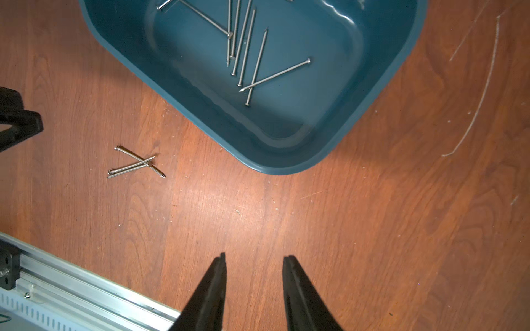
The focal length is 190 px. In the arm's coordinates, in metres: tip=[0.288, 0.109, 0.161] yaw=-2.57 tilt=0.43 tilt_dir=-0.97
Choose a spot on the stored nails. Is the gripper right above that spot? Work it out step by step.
Stored nails: at (246, 51)
Spot straight below the gripper: (261, 202)
Gap right in the picture ≈ -0.019 m
Gap up in the picture ≈ 0.172 m
Picture right, in the arm's axes = (cos(yaw), sin(yaw)) = (cos(-2.57), sin(-2.57)) = (-0.841, -0.541)
Picture up, in the arm's axes = (-sin(yaw), cos(yaw)) = (0.541, -0.841)
Move = gap right × picture right + gap up × picture up = -0.019 × (-0.841, -0.541) + 0.172 × (0.541, -0.841) = (0.109, -0.134) m
Target = tip + move = (0.288, 0.109) + (0.109, -0.134) = (0.397, -0.025) m
Distance to move = √(0.109² + (-0.134)²) = 0.173 m
Lined up (within 0.02 m)? 0.173 ≥ 0.02, so no
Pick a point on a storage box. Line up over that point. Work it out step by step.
Storage box: at (315, 114)
Spot straight below the gripper: (261, 202)
Gap right in the picture ≈ 0.064 m
Gap up in the picture ≈ 0.103 m
Picture right, in the arm's axes = (cos(yaw), sin(yaw)) = (cos(-2.57), sin(-2.57)) = (-0.841, -0.541)
Picture up, in the arm's axes = (-sin(yaw), cos(yaw)) = (0.541, -0.841)
Move = gap right × picture right + gap up × picture up = 0.064 × (-0.841, -0.541) + 0.103 × (0.541, -0.841) = (0.002, -0.121) m
Target = tip + move = (0.288, 0.109) + (0.002, -0.121) = (0.290, -0.012) m
Distance to move = √(0.002² + (-0.121)²) = 0.121 m
Lined up to begin with (within 0.02 m)? 0.121 ≥ 0.02, so no
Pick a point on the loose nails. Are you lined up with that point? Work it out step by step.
Loose nails: at (135, 165)
Spot straight below the gripper: (261, 202)
Gap right in the picture ≈ -0.169 m
Gap up in the picture ≈ 0.043 m
Picture right, in the arm's axes = (cos(yaw), sin(yaw)) = (cos(-2.57), sin(-2.57)) = (-0.841, -0.541)
Picture up, in the arm's axes = (-sin(yaw), cos(yaw)) = (0.541, -0.841)
Move = gap right × picture right + gap up × picture up = -0.169 × (-0.841, -0.541) + 0.043 × (0.541, -0.841) = (0.165, 0.055) m
Target = tip + move = (0.288, 0.109) + (0.165, 0.055) = (0.453, 0.164) m
Distance to move = √(0.165² + 0.055²) = 0.174 m
Lined up (within 0.02 m)? 0.174 ≥ 0.02, so no
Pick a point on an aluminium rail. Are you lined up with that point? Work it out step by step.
Aluminium rail: at (71, 286)
Spot straight below the gripper: (261, 202)
Gap right in the picture ≈ -0.278 m
Gap up in the picture ≈ -0.123 m
Picture right, in the arm's axes = (cos(yaw), sin(yaw)) = (cos(-2.57), sin(-2.57)) = (-0.841, -0.541)
Picture up, in the arm's axes = (-sin(yaw), cos(yaw)) = (0.541, -0.841)
Move = gap right × picture right + gap up × picture up = -0.278 × (-0.841, -0.541) + (-0.123) × (0.541, -0.841) = (0.167, 0.254) m
Target = tip + move = (0.288, 0.109) + (0.167, 0.254) = (0.455, 0.363) m
Distance to move = √(0.167² + 0.254²) = 0.304 m
Lined up (within 0.02 m)? 0.304 ≥ 0.02, so no
